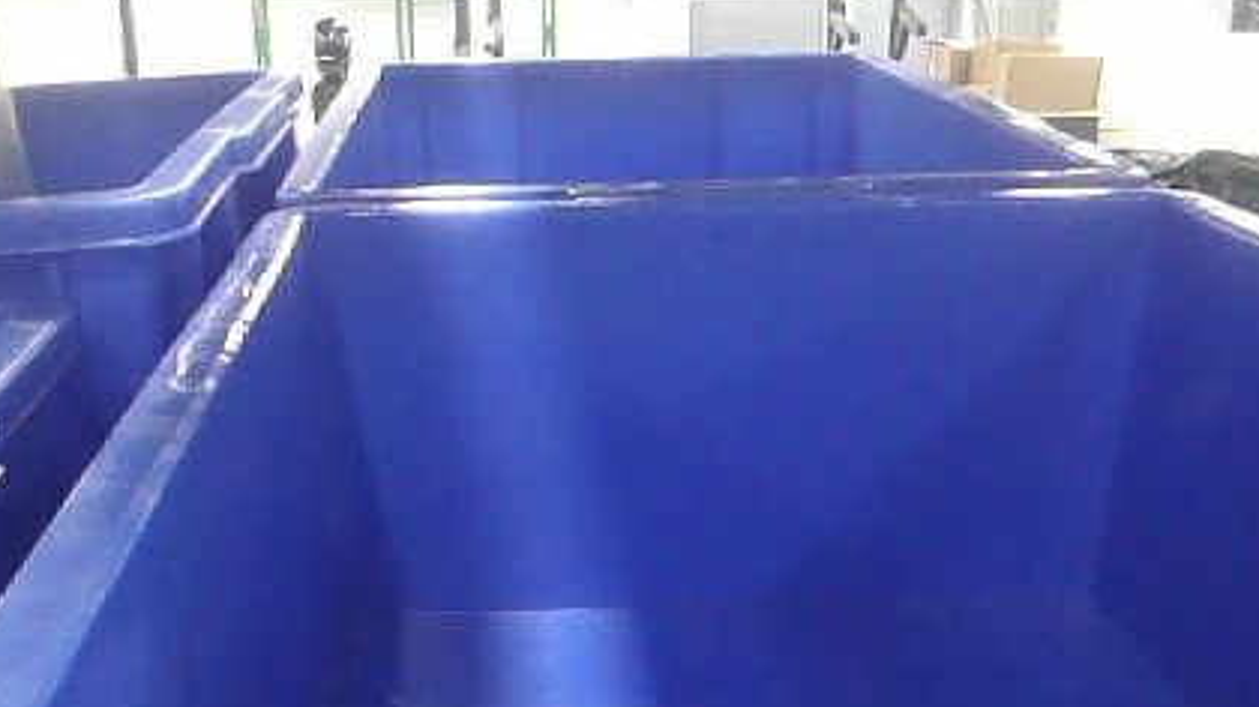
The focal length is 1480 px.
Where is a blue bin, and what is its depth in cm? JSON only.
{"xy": [505, 127], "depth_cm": 97.5}
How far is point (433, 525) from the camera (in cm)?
59.5
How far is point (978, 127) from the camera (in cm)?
72.7
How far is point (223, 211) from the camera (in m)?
0.52
